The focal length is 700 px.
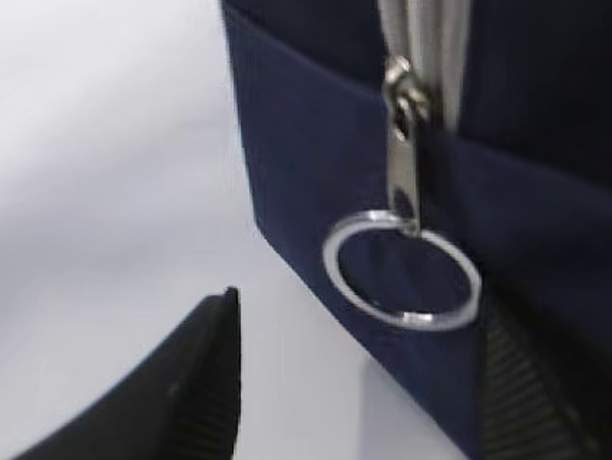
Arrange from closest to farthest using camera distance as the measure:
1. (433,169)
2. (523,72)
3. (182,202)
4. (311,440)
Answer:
1. (523,72)
2. (433,169)
3. (311,440)
4. (182,202)

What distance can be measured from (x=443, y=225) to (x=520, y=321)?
2.0cm

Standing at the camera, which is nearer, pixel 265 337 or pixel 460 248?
pixel 460 248

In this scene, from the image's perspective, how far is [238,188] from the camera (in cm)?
24.7

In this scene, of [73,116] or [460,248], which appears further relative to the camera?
[73,116]

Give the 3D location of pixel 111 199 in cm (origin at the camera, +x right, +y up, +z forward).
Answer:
(-6.9, 1.1, 25.6)

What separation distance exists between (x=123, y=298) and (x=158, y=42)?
0.145m

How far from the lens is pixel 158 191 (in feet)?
0.835

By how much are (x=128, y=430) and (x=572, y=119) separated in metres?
0.062

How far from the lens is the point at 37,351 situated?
0.217 meters

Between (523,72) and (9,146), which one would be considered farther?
(9,146)

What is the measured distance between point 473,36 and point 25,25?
32.6 centimetres

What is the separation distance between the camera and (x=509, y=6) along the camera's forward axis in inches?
3.04

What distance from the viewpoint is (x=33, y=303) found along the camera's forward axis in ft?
0.756

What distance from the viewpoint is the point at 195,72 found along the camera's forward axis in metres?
0.300

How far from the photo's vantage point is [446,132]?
0.099 metres

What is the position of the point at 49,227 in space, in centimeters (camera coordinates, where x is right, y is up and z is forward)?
(-8.8, 0.1, 25.3)

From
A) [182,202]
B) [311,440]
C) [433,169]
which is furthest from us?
[182,202]

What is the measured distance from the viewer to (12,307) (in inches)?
9.11

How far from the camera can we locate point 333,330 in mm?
200

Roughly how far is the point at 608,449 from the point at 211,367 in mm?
53

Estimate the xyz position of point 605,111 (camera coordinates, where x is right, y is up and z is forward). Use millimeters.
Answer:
(35, 14, 79)

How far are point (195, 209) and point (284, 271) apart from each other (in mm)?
45
